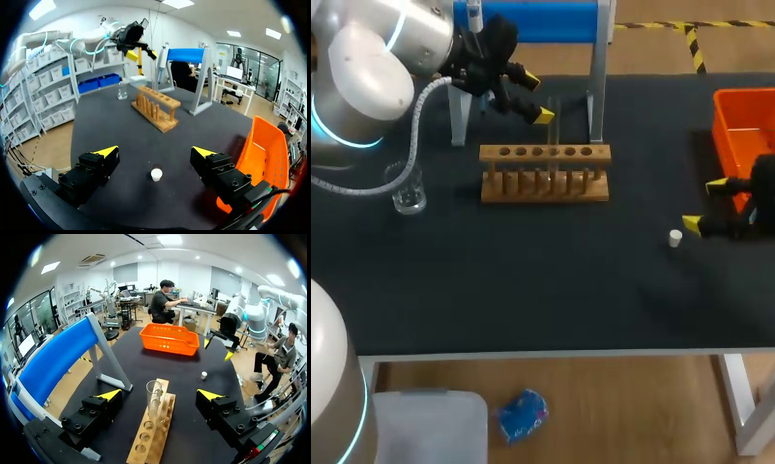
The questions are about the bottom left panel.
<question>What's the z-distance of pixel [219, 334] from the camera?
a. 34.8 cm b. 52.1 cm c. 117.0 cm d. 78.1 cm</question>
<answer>a. 34.8 cm</answer>
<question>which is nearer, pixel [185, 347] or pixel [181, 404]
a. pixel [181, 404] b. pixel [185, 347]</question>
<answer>a. pixel [181, 404]</answer>
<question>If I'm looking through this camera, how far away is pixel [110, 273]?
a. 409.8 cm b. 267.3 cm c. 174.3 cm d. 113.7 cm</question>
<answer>a. 409.8 cm</answer>
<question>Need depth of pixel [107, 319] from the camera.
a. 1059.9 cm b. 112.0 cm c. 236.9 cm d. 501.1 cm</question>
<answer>c. 236.9 cm</answer>
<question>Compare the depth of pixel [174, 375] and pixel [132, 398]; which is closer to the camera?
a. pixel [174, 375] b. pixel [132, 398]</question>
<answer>b. pixel [132, 398]</answer>
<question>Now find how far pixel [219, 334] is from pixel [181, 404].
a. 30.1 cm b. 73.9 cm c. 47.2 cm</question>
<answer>a. 30.1 cm</answer>
